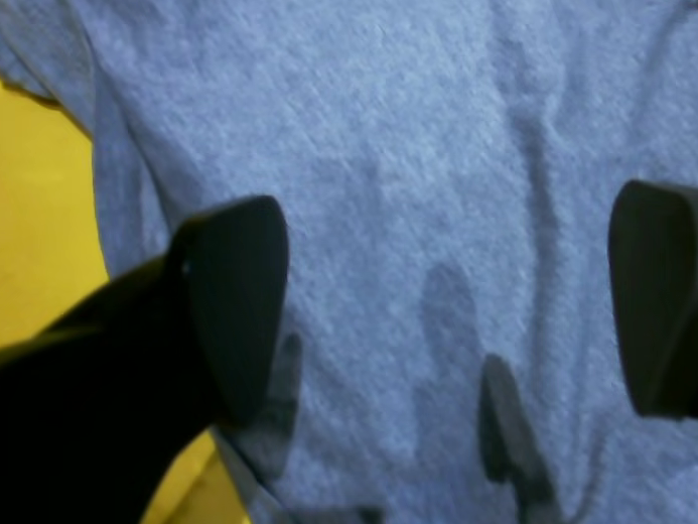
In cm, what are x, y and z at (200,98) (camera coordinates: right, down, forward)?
(-5.7, -6.6, 23.7)

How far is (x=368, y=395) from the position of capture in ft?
0.68

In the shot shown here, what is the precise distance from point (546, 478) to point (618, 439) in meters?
0.04

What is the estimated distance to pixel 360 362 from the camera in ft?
0.69

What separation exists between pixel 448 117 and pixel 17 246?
0.18 meters

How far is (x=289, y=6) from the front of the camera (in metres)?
0.26

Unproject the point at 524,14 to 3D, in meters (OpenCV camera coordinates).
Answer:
(0.086, -0.122, 0.258)

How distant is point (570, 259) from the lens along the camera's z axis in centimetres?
22.2

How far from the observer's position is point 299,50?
25.0 centimetres

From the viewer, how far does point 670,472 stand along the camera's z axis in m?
0.20

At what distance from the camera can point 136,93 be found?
23.0 centimetres

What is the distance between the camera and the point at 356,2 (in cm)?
25.8

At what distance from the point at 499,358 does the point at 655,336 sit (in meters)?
0.14

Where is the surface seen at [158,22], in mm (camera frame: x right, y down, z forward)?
(-74, -96, 240)

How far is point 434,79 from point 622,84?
0.09 m

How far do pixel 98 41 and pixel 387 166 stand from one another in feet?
0.39

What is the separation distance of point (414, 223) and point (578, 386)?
0.10 m

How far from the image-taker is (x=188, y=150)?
22.8cm
